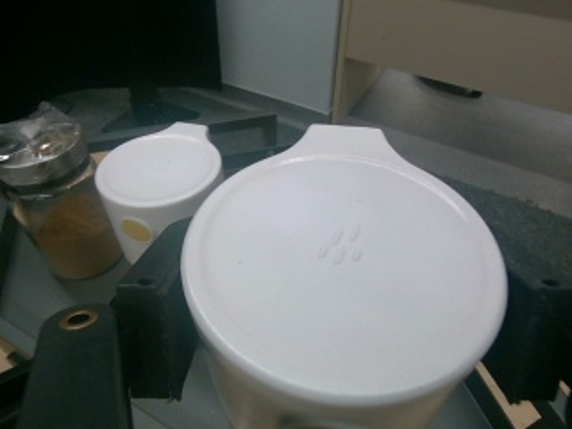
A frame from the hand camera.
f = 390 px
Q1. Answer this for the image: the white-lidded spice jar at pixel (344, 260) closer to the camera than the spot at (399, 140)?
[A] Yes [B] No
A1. [A] Yes

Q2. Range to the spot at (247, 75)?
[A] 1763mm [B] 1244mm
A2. [A] 1763mm

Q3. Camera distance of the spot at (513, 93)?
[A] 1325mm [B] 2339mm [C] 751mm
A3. [A] 1325mm

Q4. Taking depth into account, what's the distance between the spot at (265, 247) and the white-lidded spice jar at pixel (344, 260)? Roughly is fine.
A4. 15mm.

